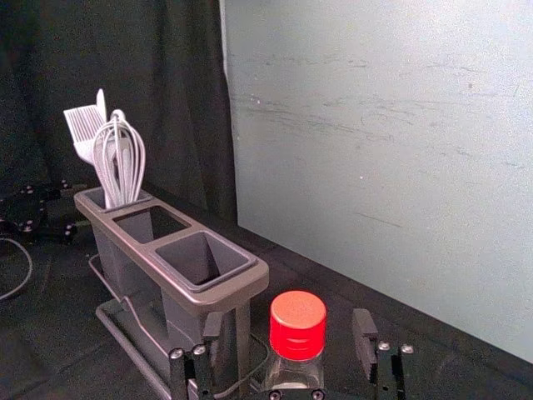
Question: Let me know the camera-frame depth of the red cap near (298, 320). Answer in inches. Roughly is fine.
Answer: 6 inches or so.

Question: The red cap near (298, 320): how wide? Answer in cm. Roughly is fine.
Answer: About 3 centimeters, judging by the image.

